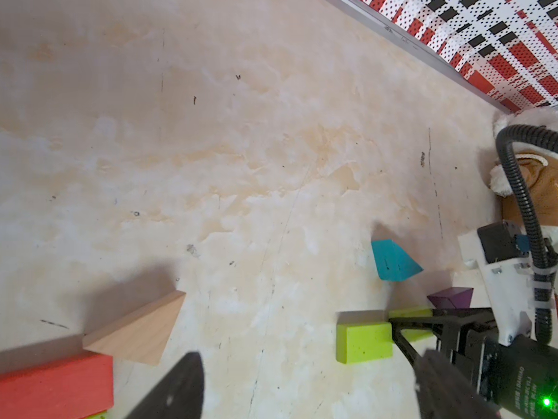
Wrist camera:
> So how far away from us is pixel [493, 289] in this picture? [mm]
Maybe 249 millimetres.
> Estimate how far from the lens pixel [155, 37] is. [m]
Estimated at 0.253 metres.
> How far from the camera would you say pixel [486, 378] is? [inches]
That's 9.3 inches.
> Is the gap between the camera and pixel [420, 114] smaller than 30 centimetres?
Nope
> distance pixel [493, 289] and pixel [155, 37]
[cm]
Roughly 32.9 centimetres in a straight line.
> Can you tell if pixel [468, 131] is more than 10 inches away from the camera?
Yep
